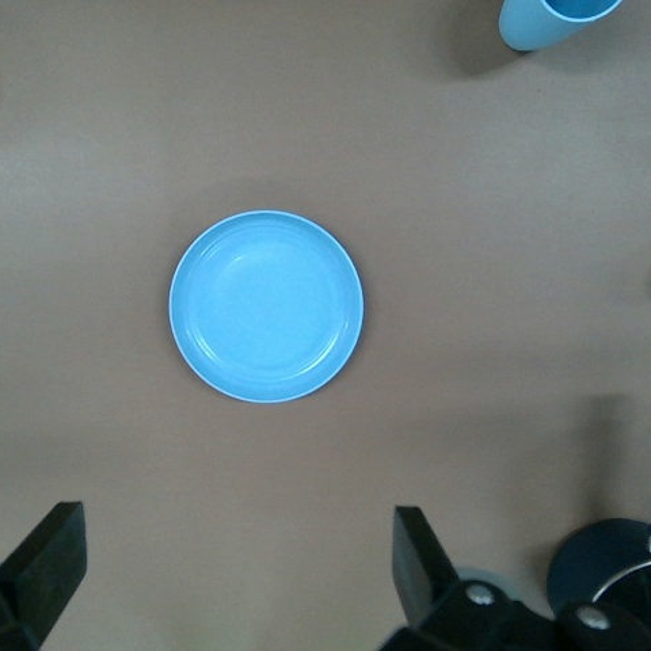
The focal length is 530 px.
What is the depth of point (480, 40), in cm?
51.4
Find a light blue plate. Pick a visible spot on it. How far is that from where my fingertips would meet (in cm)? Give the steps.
Where the fingertips would meet: pixel (244, 518), depth ≈ 16.4 cm
Light blue plate: pixel (265, 305), depth ≈ 55.6 cm
Forward = object depth - fingertip depth = 55.6 - 16.4 = 39.2 cm
Right of the fingertips ≈ -0.4 cm
Down from the fingertips ≈ -8.3 cm
Distance = sqrt(forward^2 + right^2 + down^2) = sqrt(39.2^2 + (-0.4)^2 + (-8.3)^2) = 40.1 cm
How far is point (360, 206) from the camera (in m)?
0.543
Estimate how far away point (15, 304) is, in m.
0.566
